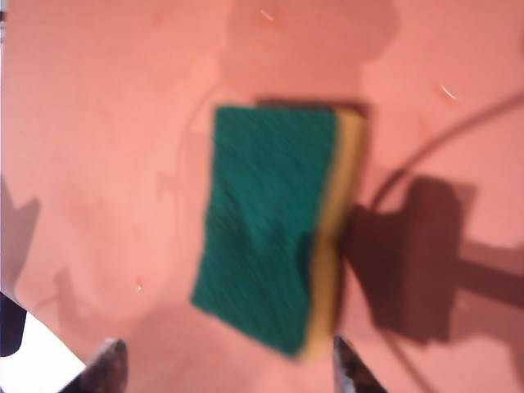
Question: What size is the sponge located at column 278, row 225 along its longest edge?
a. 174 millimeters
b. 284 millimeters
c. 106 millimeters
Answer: c. 106 millimeters

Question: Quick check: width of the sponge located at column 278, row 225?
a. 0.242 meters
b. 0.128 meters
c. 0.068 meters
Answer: c. 0.068 meters

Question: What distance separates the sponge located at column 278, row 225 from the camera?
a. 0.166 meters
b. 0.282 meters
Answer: a. 0.166 meters

